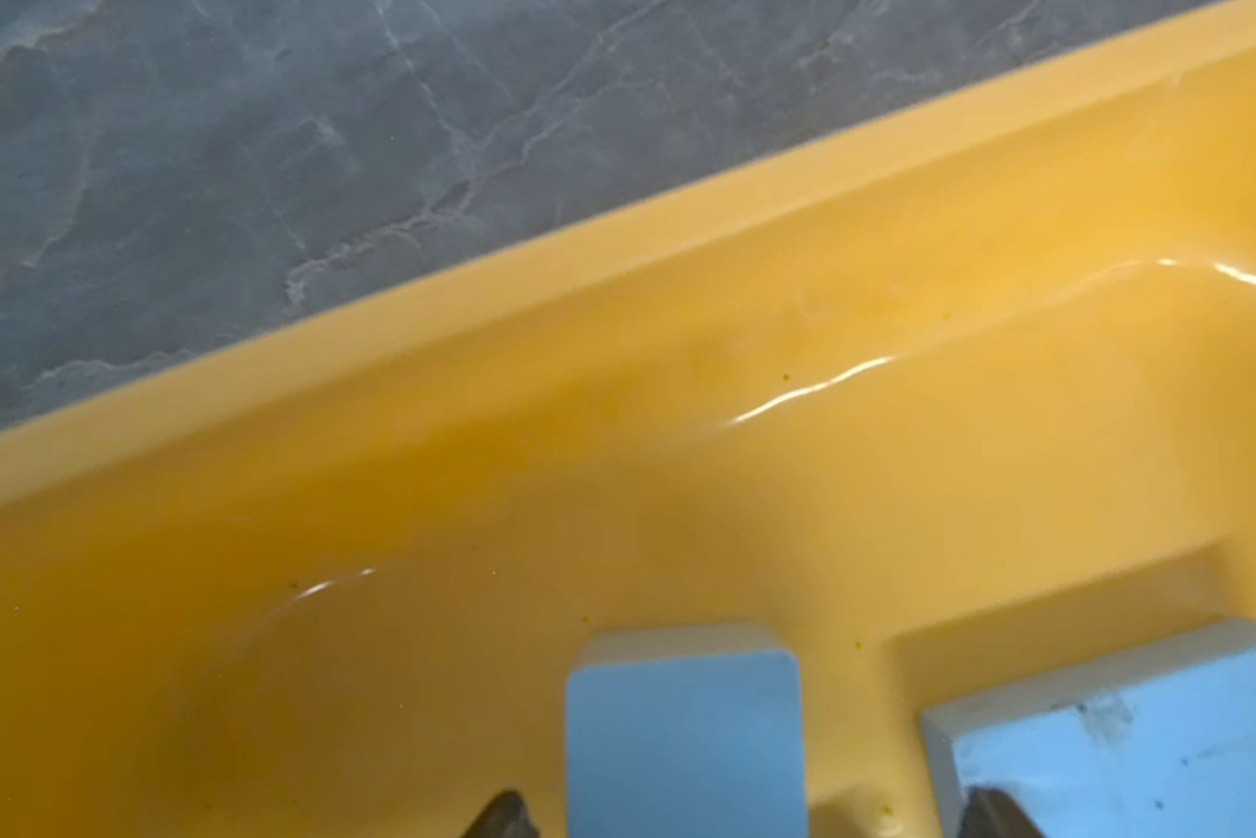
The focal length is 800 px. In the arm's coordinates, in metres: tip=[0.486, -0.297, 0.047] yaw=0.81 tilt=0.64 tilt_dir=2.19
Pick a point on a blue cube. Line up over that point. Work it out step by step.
Blue cube: at (681, 786)
Spot straight below the gripper: (744, 796)
Offset right in the image: about -0.007 m
Offset up in the image: about 0.002 m
Image right, in the arm's axes = (cos(yaw), sin(yaw)) = (cos(0.81), sin(0.81)) = (0.689, 0.724)
Image up, in the arm's axes = (-sin(yaw), cos(yaw)) = (-0.724, 0.689)
Move = offset right * image right + offset up * image up = -0.007 * (0.689, 0.724) + 0.002 * (-0.724, 0.689) = (-0.006, -0.004) m
Target = tip + move = (0.486, -0.297) + (-0.006, -0.004) = (0.480, -0.301) m
Length of the move = sqrt((-0.006)^2 + (-0.004)^2) = 0.007 m
Lined up before the move (within 0.02 m)? 0.007 < 0.02, so yes
